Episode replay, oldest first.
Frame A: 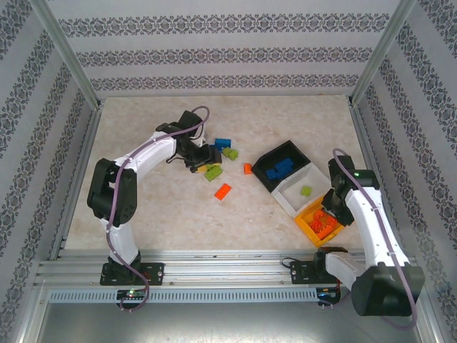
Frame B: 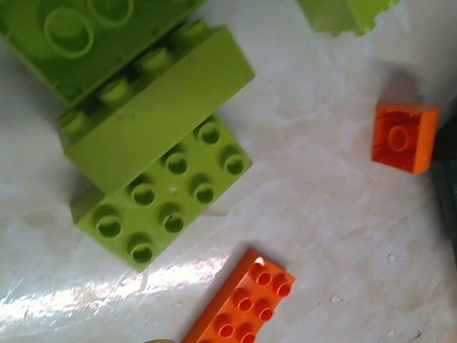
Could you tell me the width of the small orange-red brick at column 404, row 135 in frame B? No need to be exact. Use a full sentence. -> The real width of the small orange-red brick at column 404, row 135 in frame B is roughly 0.03 m.
